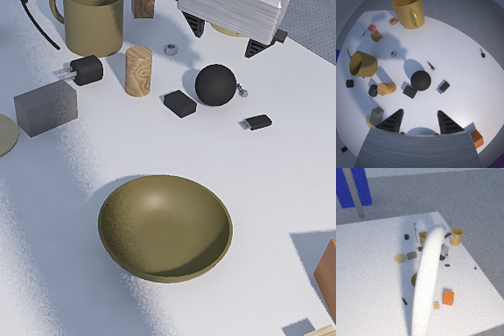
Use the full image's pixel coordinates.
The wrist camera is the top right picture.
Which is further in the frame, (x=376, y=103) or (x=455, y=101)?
(x=376, y=103)

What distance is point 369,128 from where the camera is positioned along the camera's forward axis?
0.28 m

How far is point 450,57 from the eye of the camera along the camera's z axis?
0.22m

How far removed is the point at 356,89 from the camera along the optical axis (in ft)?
0.92

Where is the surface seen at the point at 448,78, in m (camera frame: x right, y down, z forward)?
(0.090, -0.017, 0.221)

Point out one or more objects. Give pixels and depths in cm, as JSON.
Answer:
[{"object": "bolt", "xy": [432, 67], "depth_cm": 22.1}, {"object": "plug", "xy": [443, 87], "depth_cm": 21.7}, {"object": "ball", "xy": [420, 80], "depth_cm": 17.7}, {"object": "nut", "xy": [392, 53], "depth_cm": 24.0}, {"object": "cylinder", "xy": [386, 88], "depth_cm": 18.7}, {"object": "block", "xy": [410, 91], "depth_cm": 22.4}]

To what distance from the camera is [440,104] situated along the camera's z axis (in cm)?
22.8

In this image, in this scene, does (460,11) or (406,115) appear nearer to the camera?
(406,115)

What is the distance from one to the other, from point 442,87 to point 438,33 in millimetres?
186

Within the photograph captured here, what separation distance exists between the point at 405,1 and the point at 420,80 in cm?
28.5

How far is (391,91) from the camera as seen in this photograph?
21.9cm

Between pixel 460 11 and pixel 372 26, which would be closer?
pixel 372 26

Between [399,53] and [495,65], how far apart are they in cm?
38.2

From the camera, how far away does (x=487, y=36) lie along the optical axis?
782 mm

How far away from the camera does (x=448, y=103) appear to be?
225 mm

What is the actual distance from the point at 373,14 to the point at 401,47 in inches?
14.47

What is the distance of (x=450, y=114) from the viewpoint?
0.23 metres

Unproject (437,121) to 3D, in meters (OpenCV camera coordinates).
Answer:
(0.061, 0.128, 0.232)
